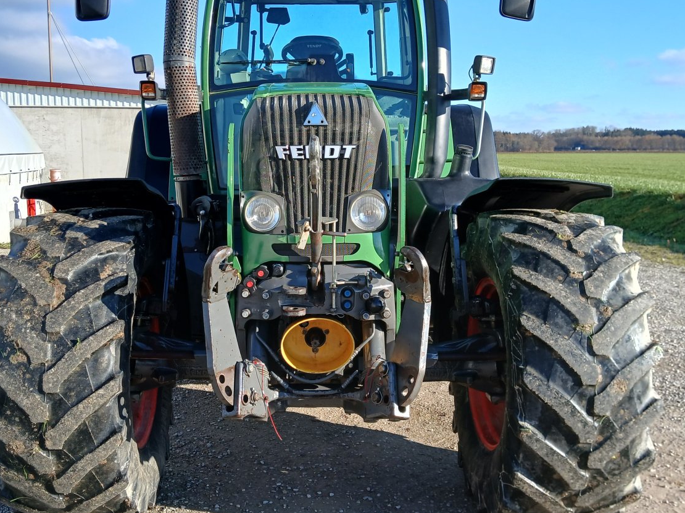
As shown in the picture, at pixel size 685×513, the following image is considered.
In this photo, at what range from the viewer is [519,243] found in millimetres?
3289

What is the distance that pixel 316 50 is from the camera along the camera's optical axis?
14.9 ft

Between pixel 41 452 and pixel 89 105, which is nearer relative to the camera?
pixel 41 452

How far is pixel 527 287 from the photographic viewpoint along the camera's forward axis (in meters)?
3.15

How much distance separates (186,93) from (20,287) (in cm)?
141

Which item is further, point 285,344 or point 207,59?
point 207,59

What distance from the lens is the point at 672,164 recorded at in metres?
45.2

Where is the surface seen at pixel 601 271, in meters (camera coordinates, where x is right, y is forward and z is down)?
(1.03, 3.16, 0.06)

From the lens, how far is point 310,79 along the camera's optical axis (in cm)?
437

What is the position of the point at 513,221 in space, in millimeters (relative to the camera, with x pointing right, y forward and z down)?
(763, 3546, -159)

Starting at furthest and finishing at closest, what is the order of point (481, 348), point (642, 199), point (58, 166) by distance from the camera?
1. point (58, 166)
2. point (642, 199)
3. point (481, 348)

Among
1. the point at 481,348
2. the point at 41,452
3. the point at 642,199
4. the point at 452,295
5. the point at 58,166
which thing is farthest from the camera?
the point at 58,166

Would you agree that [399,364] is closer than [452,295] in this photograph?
Yes

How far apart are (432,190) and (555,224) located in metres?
0.79

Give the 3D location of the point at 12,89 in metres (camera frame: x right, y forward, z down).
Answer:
(-10.23, 23.83, -5.20)

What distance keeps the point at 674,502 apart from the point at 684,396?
1.99m

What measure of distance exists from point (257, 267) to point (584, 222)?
57.2 inches

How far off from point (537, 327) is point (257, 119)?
1.55m

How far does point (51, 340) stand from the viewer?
9.73 ft

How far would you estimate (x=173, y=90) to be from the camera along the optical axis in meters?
3.97

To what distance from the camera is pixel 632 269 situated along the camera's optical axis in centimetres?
325

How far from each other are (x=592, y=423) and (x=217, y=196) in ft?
7.42

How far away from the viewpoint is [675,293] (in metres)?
10.1
